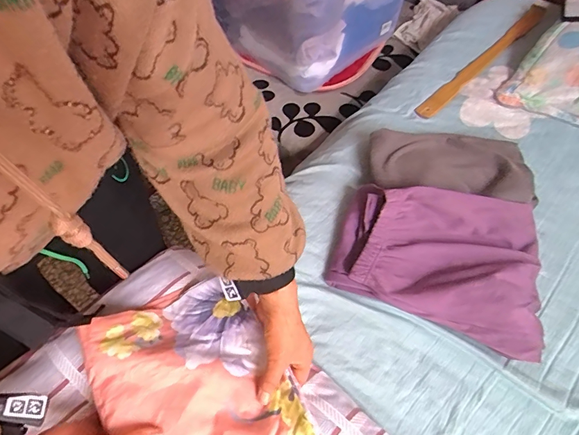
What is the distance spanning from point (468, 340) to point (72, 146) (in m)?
0.545

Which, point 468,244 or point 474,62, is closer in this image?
point 468,244

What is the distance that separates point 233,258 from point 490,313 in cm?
36.8

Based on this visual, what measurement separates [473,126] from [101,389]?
2.421 ft

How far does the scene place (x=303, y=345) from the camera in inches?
18.80

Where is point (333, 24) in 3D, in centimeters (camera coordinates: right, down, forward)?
(9.6, -41.8, 86.1)

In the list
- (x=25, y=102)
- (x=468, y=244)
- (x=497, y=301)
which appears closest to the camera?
(x=25, y=102)

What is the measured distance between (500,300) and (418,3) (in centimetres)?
87.5

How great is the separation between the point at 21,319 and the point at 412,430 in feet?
1.626

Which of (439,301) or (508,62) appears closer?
(439,301)

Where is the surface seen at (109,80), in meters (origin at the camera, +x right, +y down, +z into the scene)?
(-0.107, -0.081, 0.236)

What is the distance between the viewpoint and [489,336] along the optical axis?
0.541m

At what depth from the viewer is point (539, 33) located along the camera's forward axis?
773mm

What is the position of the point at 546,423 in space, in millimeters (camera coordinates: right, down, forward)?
(333, 267, 513)

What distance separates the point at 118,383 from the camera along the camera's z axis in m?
0.483

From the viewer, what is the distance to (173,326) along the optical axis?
1.784ft

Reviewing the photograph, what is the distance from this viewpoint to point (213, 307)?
549 mm

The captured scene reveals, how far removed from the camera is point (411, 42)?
0.994 m

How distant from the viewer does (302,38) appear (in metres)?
0.849

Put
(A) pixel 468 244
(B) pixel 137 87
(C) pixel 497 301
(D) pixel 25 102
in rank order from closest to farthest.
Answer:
(D) pixel 25 102 → (B) pixel 137 87 → (C) pixel 497 301 → (A) pixel 468 244

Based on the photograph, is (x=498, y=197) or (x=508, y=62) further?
(x=508, y=62)

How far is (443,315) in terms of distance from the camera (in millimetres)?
561

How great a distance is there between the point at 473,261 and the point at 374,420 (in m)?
0.268
